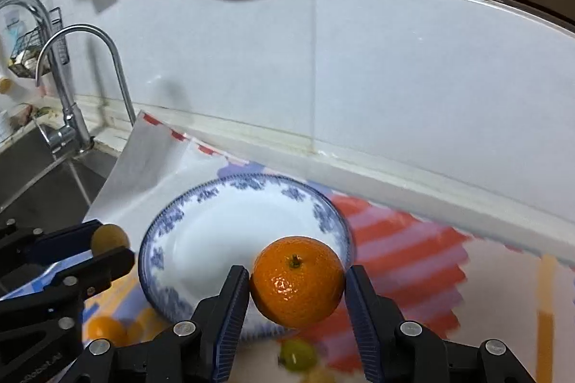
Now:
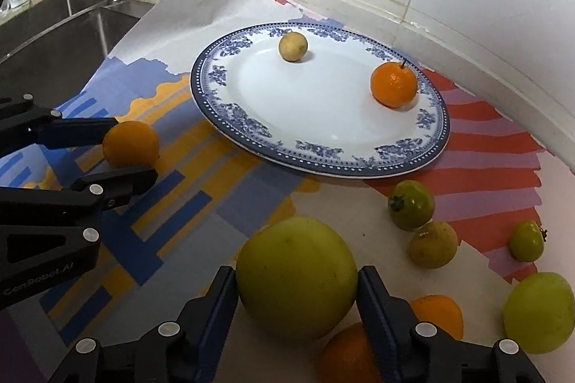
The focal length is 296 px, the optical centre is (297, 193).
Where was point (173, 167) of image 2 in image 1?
[137, 341]
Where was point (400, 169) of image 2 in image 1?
hidden
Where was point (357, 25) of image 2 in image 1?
[274, 164]
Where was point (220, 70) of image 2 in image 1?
[159, 252]
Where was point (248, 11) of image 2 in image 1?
[184, 167]
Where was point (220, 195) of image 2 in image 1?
hidden
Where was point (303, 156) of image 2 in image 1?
hidden
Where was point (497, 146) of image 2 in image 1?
[412, 256]
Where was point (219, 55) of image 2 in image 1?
[158, 236]
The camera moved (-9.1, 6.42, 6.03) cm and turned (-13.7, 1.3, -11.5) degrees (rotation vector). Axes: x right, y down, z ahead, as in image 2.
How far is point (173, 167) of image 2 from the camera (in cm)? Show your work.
Same point in image 1: (137, 341)
Lens distortion: too large to triangulate
Depth by eye ≈ 17.2 cm
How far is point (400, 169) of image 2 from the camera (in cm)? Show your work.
Same point in image 1: hidden, so can't triangulate
Depth by eye ≈ 17.7 cm
